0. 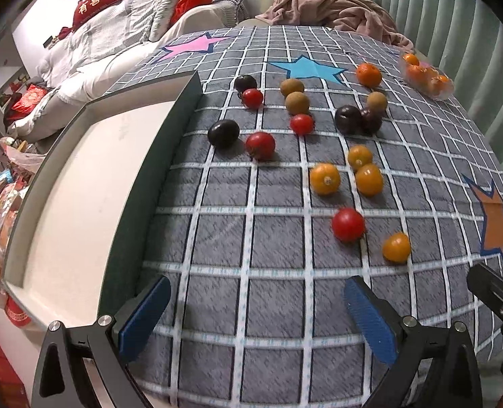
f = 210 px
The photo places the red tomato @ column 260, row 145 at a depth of 0.15 m.
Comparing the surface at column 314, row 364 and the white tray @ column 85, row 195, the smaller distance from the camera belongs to the surface at column 314, row 364.
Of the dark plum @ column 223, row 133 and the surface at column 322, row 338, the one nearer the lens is the surface at column 322, row 338.
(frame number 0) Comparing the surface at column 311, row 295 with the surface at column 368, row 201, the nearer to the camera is the surface at column 311, row 295.
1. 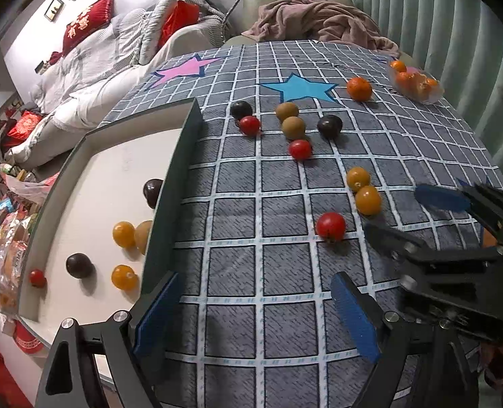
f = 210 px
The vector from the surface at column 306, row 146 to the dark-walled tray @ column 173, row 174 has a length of 0.12 m.
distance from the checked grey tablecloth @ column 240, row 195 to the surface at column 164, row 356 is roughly 0.14 m
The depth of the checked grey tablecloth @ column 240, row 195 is 0.18 m.
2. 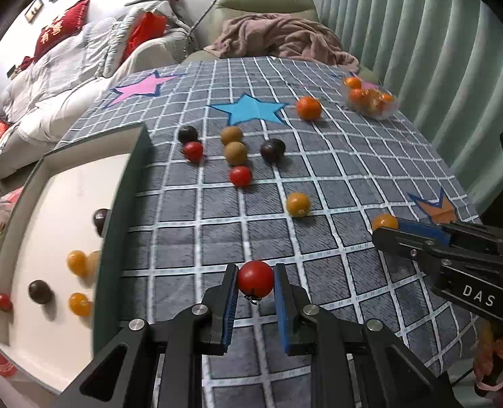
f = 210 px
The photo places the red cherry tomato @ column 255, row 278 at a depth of 0.11 m.
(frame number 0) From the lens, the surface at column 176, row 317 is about 0.11 m away.
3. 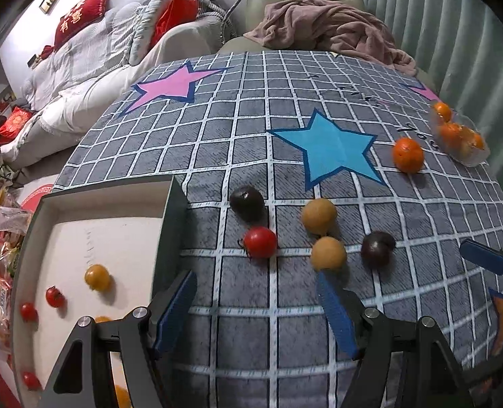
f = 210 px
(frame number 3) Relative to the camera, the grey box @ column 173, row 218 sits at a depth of 0.14 m.
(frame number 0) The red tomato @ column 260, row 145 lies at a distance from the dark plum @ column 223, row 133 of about 0.03 m.
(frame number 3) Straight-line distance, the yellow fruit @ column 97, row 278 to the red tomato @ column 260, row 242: 0.13 m.
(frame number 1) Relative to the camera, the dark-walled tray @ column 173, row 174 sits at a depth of 0.16 m.
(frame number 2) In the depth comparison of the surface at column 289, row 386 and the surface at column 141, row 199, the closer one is the surface at column 289, row 386.
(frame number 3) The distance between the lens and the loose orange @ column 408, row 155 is 0.16 m.
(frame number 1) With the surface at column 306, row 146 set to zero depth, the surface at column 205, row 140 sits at 0.05 m.
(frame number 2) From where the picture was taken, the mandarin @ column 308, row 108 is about 0.27 m away.
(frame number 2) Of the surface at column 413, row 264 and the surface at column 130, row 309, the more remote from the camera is the surface at column 413, row 264.
